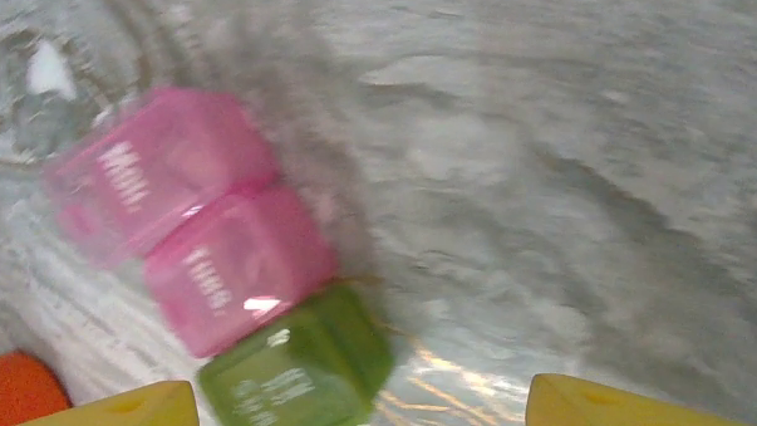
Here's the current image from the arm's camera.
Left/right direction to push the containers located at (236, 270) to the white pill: left.
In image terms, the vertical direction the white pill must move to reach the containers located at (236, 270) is down.
